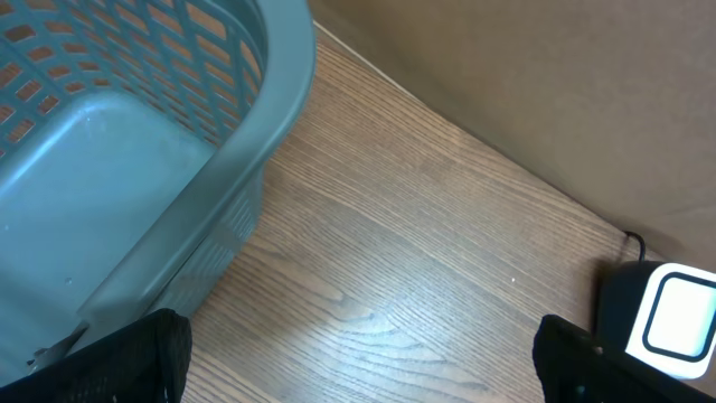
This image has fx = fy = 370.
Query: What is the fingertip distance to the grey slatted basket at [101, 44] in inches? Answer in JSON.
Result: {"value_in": 13.7}
